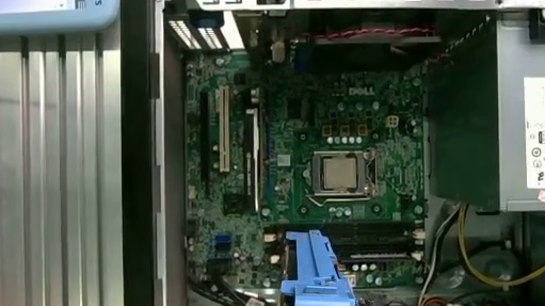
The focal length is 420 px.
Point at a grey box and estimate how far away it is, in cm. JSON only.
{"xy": [480, 145], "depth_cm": 32.3}
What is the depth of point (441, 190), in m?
0.412
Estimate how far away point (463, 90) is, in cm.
35.4
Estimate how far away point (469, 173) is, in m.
0.344
